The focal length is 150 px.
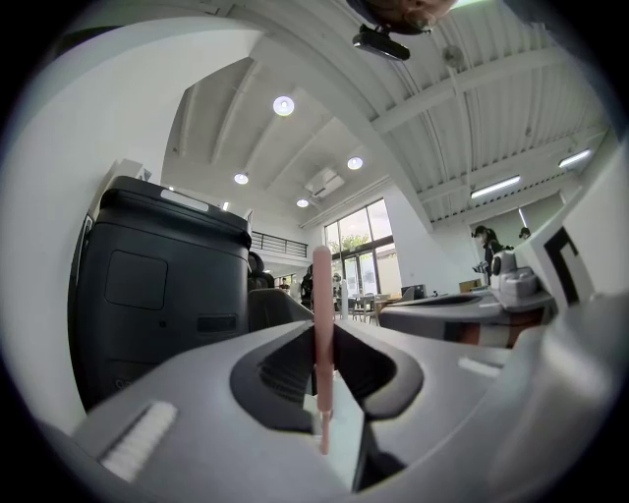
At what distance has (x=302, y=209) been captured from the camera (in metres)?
7.75

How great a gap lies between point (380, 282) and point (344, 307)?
5314mm

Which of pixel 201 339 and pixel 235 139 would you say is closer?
pixel 201 339

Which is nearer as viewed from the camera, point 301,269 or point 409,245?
point 409,245

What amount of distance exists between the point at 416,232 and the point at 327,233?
12.868 ft

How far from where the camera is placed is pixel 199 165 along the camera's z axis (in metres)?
4.70

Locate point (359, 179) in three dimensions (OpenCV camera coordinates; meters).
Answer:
(1.741, -2.837, 5.513)

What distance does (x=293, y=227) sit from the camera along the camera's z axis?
741.6 centimetres

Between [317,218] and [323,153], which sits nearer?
[323,153]

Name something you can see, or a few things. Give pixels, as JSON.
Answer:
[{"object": "big black appliance", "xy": [162, 286]}, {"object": "thin pink toothbrush", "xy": [321, 294]}]

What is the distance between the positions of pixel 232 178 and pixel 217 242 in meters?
6.96

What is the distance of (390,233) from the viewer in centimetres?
495.9

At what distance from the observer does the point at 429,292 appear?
3.69 m

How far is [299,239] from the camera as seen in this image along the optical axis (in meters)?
7.50

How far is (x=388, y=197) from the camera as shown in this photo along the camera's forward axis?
5.00 m

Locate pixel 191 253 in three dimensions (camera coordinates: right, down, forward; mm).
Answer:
(-341, 12, 334)

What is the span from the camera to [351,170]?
551.8cm

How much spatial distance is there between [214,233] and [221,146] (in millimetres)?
6429
